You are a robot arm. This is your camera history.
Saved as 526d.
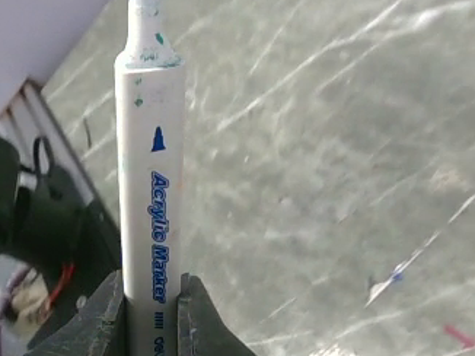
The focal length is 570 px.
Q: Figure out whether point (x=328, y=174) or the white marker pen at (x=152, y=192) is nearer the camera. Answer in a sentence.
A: For the white marker pen at (x=152, y=192) versus point (x=328, y=174), closer to the camera is the white marker pen at (x=152, y=192).
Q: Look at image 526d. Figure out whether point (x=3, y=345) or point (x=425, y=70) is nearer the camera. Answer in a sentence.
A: Of point (x=425, y=70) and point (x=3, y=345), the lower depth value goes to point (x=425, y=70).
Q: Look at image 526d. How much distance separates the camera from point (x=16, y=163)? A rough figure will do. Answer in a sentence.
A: Relative to the camera, point (x=16, y=163) sits at a depth of 44 cm.
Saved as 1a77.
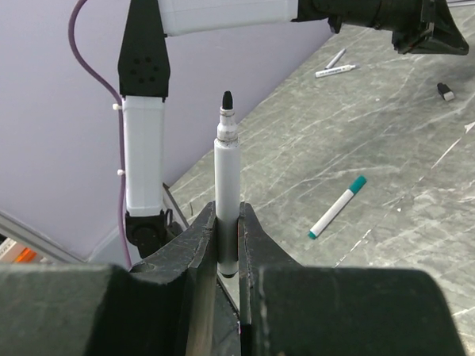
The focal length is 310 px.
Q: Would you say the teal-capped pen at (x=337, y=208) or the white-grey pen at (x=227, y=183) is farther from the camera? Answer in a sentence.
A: Between the white-grey pen at (x=227, y=183) and the teal-capped pen at (x=337, y=208), the one that lies farther from the camera is the teal-capped pen.
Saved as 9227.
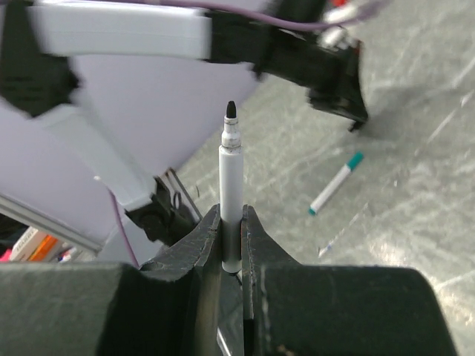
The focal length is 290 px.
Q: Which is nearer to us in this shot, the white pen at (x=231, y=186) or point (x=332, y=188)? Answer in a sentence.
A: For the white pen at (x=231, y=186) versus point (x=332, y=188), closer to the camera is the white pen at (x=231, y=186).
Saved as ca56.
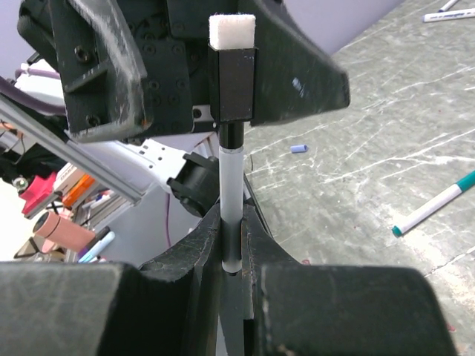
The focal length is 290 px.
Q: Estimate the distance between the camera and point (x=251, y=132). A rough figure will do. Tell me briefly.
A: Point (x=251, y=132) appears at a camera distance of 68 cm.
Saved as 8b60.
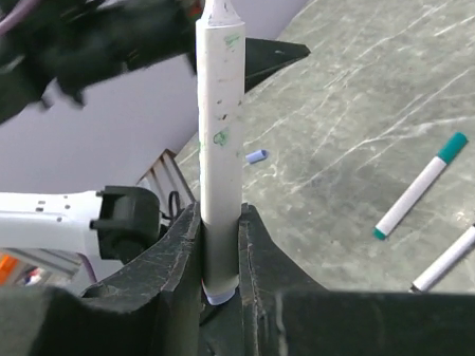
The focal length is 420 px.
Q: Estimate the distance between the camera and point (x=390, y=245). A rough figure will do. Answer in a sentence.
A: Seen from the camera, point (x=390, y=245) lies at a depth of 38 cm.
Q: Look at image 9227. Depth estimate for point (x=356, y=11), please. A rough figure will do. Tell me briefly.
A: Point (x=356, y=11) appears at a camera distance of 40 cm.
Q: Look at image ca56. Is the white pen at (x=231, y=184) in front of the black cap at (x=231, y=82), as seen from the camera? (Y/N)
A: N.
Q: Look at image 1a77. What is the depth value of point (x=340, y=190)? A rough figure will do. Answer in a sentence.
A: As far as I can tell, point (x=340, y=190) is 49 cm from the camera.
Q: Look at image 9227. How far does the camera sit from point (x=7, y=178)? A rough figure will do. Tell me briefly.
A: The camera is separated from point (x=7, y=178) by 66 cm.
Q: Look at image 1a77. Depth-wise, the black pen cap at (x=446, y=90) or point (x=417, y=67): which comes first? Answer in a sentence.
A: Depth-wise, of the black pen cap at (x=446, y=90) and point (x=417, y=67), the nearer is the black pen cap at (x=446, y=90).
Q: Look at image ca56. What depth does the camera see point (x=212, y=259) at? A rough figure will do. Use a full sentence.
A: The distance from the camera to point (x=212, y=259) comes out to 8 cm.
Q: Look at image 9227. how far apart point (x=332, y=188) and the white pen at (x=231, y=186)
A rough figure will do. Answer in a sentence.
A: Between point (x=332, y=188) and the white pen at (x=231, y=186), the distance is 36 cm.
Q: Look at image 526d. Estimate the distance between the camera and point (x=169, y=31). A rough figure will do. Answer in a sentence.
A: As far as I can tell, point (x=169, y=31) is 57 cm from the camera.
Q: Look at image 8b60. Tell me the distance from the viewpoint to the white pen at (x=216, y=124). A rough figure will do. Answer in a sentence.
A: The range from the camera to the white pen at (x=216, y=124) is 11 cm.
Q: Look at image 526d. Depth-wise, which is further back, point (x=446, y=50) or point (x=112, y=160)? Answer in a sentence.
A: Between point (x=446, y=50) and point (x=112, y=160), the one lying at greater depth is point (x=112, y=160).
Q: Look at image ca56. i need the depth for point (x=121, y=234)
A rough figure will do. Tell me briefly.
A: The depth of point (x=121, y=234) is 73 cm.
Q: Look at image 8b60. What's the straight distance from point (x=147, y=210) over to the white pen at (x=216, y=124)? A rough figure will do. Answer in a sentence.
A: A string stretched from point (x=147, y=210) to the white pen at (x=216, y=124) would measure 39 cm.
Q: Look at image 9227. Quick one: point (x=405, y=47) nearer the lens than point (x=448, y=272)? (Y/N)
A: N.
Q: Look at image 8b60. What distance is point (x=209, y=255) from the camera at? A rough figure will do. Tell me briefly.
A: The z-distance from the camera to point (x=209, y=255) is 13 cm.
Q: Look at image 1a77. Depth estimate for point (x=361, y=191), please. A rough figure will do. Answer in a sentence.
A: From where the picture was taken, point (x=361, y=191) is about 46 cm away.
